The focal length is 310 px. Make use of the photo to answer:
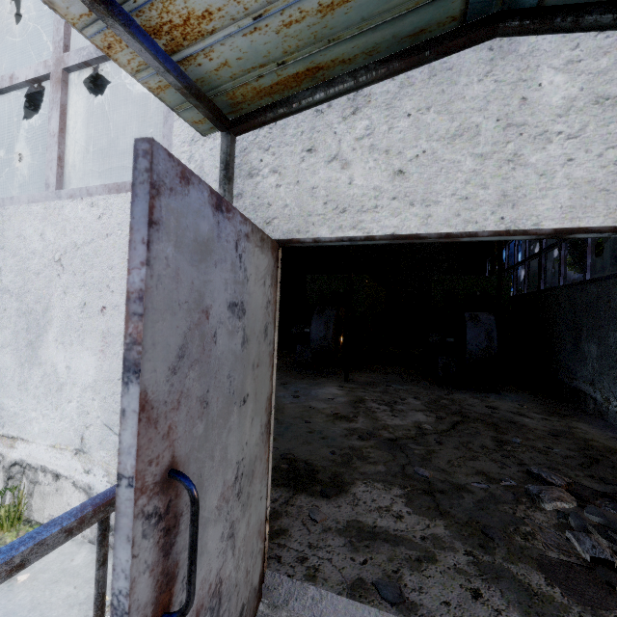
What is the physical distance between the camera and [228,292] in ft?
4.02

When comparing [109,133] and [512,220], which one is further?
[109,133]

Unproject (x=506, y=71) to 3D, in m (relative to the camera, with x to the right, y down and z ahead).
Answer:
(0.97, -1.16, 1.51)

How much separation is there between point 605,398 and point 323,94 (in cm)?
727

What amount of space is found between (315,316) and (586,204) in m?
7.64

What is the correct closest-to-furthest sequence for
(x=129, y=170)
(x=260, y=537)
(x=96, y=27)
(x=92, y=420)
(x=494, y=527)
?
(x=96, y=27)
(x=260, y=537)
(x=92, y=420)
(x=494, y=527)
(x=129, y=170)

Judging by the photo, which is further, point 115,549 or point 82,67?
point 82,67

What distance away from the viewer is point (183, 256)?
91 centimetres

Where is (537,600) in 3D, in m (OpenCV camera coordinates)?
(1.45, 1.85, 1.96)

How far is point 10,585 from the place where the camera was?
2.00 m

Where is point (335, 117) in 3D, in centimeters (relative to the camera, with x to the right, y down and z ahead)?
(16, -112, 180)

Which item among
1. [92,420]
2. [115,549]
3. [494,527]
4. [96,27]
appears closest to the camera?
[115,549]

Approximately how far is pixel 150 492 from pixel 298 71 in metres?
1.95

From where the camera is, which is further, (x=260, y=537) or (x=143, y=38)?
(x=260, y=537)

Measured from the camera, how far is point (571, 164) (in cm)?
142

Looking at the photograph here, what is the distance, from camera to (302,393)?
659cm

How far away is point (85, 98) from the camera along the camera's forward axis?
7.84m

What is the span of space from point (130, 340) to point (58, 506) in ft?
9.28

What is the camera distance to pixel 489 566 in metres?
2.21

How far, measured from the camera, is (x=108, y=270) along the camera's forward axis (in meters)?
2.38

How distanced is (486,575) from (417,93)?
309cm

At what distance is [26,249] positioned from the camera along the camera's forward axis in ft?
8.95

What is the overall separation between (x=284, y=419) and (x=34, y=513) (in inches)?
121
